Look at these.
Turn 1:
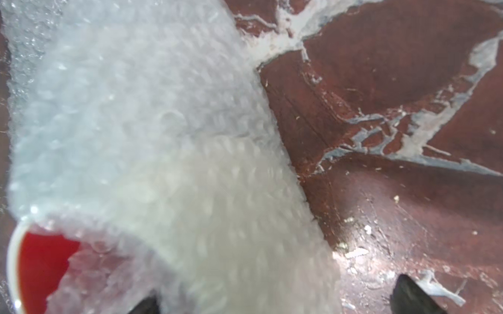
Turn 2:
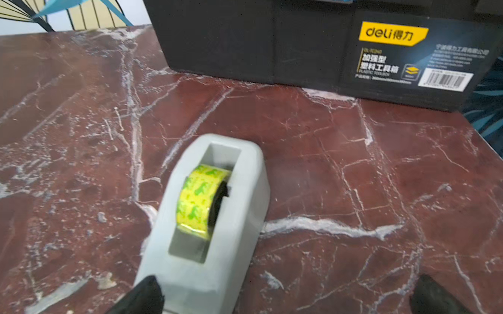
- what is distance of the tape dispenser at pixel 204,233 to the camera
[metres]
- 0.144 metres
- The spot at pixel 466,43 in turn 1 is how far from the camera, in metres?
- 0.090 metres
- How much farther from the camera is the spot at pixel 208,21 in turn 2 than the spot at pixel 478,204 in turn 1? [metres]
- 0.144 metres
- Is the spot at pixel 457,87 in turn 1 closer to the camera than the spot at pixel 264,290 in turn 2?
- yes
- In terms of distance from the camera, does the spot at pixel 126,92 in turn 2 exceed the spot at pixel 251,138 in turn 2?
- yes
